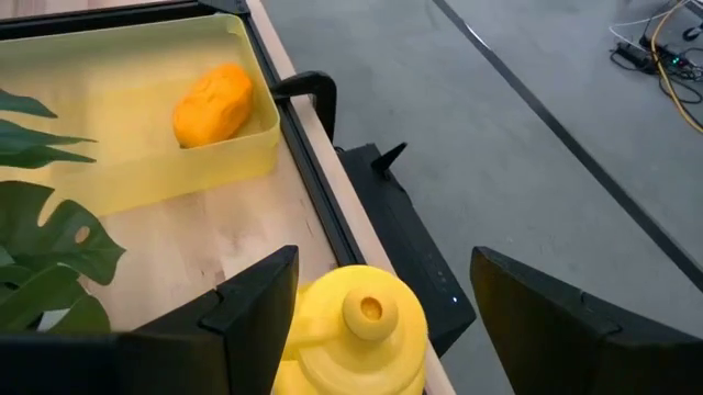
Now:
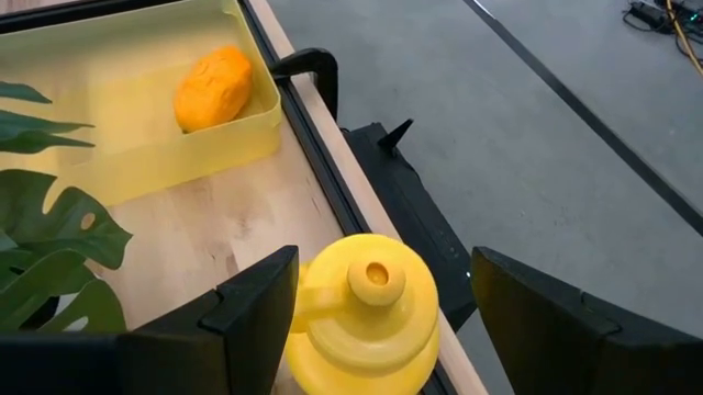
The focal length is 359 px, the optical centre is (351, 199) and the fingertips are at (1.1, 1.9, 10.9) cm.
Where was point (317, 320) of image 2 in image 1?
[310, 349]
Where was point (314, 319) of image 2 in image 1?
[306, 348]
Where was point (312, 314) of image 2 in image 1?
[304, 343]
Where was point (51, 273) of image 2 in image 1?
[44, 289]
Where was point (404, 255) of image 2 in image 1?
[398, 290]
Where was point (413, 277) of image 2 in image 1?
[405, 313]
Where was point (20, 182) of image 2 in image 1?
[16, 194]
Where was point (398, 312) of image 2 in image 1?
[388, 346]
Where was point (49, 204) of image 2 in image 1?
[45, 217]
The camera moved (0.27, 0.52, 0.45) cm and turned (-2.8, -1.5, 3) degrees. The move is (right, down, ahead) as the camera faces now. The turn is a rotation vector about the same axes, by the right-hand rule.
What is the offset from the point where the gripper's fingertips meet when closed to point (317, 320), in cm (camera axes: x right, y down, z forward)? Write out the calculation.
Same point in image 1: (310, 349)
Lens distortion: small
With the camera's turn undone = (310, 349) rotated by (2.8, 1.5, -3) degrees = (327, 330)
Shift in x = 327 - 317 = 10 px
Pixels from centre = 327 - 351 = -24 px
Depth = (focal length × move right - pixels from centre × move ahead) / shift = (359 × 0.27 - (-24) × 0.45) / 10 = (96.93 - (-10.8)) / 10 = 107.73 / 10 = 10.8 cm
Right of the camera = (x - centre x) × depth / focal length = (317 - 351) × 10.8 / 359 = -1.0 cm
Down from the camera = (y - centre y) × depth / focal length = (320 - 199) × 10.8 / 359 = 3.6 cm
From the fingertips = (right, down, depth) - fingertips = (-1.0, 3.6, 10.8) - (1.1, 1.9, 10.9) = (-2.1, 1.7, -0.1) cm
Between the fingers? maybe
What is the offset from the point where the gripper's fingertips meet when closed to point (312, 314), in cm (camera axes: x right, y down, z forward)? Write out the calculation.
Same point in image 1: (304, 343)
Lens distortion: small
With the camera's turn undone = (304, 343) rotated by (2.8, 1.5, -3) degrees = (321, 325)
Shift in y = 325 - 314 = 11 px
Pixels from centre = 325 - 199 = 126 px
Depth = (focal length × move down - pixels from centre × move ahead) / shift = (359 × 0.52 - 126 × 0.45) / 11 = (186.68 - 56.7) / 11 = 129.98 / 11 = 11.8 cm
Right of the camera = (x - centre x) × depth / focal length = (312 - 351) × 11.8 / 359 = -1.3 cm
Down from the camera = (y - centre y) × depth / focal length = (314 - 199) × 11.8 / 359 = 3.8 cm
From the fingertips = (right, down, depth) - fingertips = (-1.3, 3.8, 11.8) - (1.1, 1.9, 10.9) = (-2.4, 1.9, 0.9) cm
Between the fingers? no
